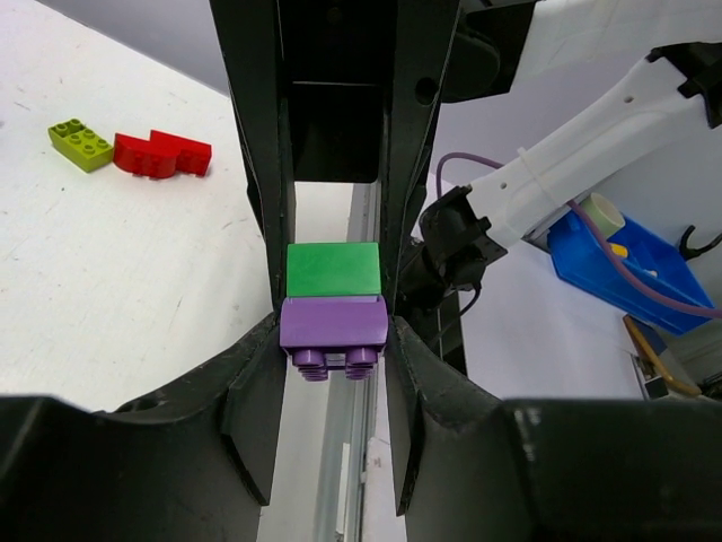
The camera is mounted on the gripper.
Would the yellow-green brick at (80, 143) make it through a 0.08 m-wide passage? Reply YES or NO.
YES
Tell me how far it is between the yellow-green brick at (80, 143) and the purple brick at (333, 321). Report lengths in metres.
0.413 m
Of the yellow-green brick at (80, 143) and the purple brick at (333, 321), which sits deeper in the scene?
the yellow-green brick
